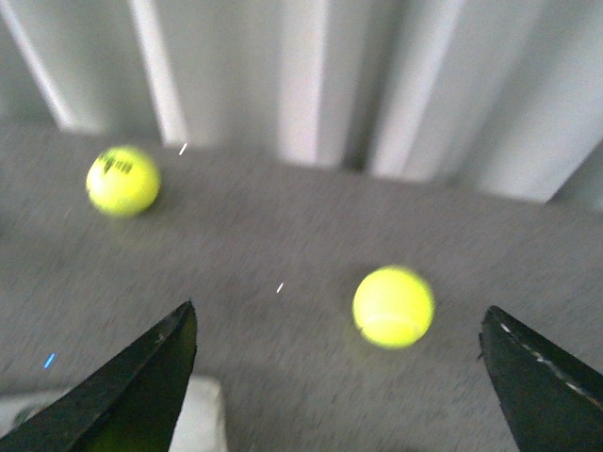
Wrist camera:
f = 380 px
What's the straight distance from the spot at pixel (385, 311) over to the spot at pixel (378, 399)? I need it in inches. 3.0 in
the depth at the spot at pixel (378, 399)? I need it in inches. 12.1 in
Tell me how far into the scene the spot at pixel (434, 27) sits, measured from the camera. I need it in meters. 0.336 m
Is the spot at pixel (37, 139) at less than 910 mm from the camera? Yes
